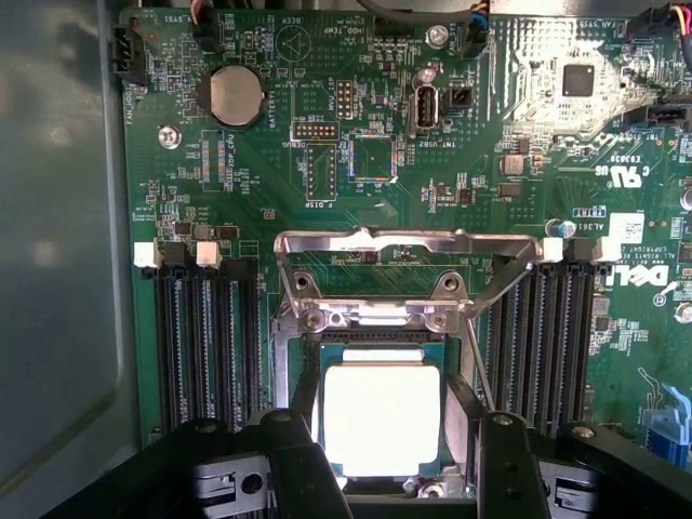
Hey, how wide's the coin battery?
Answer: Somewhere near 2 cm.
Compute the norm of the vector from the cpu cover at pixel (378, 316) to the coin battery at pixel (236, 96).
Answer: About 9 cm.
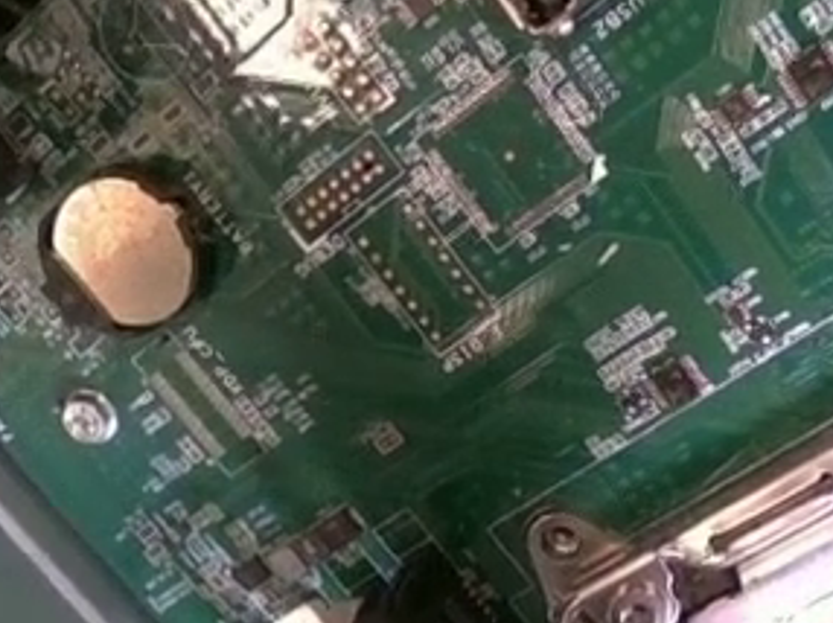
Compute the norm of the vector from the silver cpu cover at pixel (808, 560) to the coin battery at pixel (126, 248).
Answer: About 10 cm.
